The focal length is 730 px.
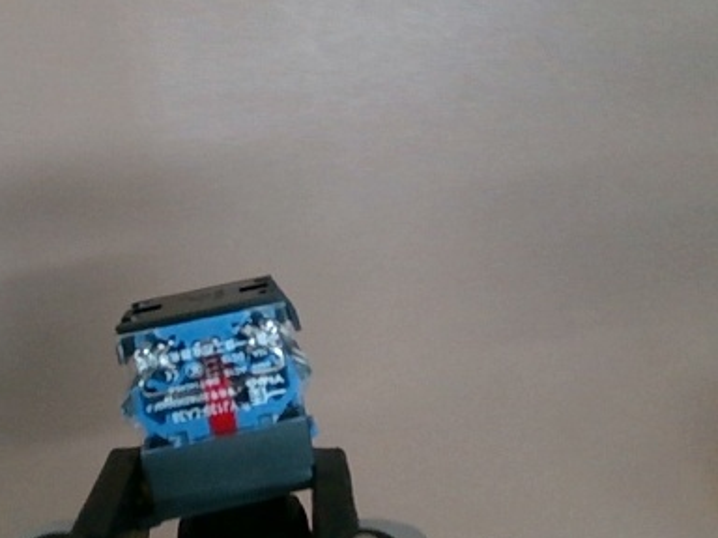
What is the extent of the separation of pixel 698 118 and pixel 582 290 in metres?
0.103

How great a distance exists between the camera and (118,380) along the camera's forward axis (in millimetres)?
347

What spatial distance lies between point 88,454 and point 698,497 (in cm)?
32.7

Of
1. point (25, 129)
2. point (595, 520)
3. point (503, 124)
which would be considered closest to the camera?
point (25, 129)

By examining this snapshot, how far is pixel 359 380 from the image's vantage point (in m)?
0.371

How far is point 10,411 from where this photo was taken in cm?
33.9

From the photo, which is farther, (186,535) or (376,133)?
(376,133)

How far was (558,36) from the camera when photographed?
1.158ft

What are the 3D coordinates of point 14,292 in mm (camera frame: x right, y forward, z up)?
(-163, 328, -11)

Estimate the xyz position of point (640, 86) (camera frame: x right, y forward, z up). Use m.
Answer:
(0.137, 0.366, 0.090)

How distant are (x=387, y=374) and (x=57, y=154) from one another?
0.194m

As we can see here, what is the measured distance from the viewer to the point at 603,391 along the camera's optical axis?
0.399m

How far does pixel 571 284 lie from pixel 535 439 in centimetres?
8.4

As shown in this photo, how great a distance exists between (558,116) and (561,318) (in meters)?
0.102

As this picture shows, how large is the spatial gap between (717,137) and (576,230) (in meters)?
0.084

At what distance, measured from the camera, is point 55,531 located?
120mm

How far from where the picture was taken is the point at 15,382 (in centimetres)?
33.7

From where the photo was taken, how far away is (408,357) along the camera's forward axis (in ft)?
1.227

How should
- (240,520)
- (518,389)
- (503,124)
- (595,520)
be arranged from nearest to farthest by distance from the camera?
(240,520)
(503,124)
(518,389)
(595,520)

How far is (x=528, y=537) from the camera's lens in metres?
0.409

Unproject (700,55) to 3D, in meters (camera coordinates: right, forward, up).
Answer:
(0.167, 0.369, 0.106)

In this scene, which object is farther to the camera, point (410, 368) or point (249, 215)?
point (410, 368)

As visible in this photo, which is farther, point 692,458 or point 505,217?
point 692,458
